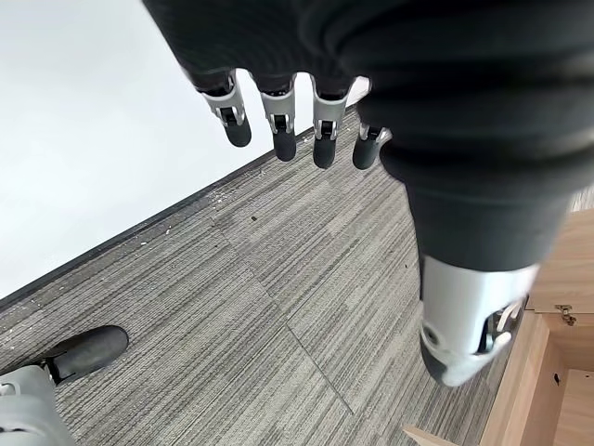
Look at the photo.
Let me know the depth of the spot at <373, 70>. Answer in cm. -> 6.0 cm
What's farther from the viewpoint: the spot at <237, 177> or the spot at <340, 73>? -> the spot at <237, 177>
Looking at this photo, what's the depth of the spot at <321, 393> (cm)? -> 70.5 cm
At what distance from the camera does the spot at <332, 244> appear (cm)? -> 82.7 cm
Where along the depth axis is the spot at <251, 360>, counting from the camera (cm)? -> 62.8 cm
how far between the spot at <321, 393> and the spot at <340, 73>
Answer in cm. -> 75.4 cm
